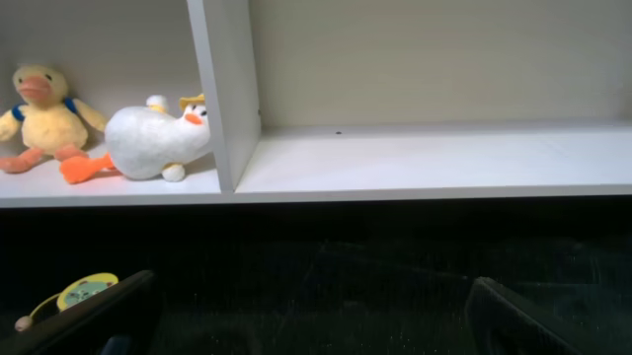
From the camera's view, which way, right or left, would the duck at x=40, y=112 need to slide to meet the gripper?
right
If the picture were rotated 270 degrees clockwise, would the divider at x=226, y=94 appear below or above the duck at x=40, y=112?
above
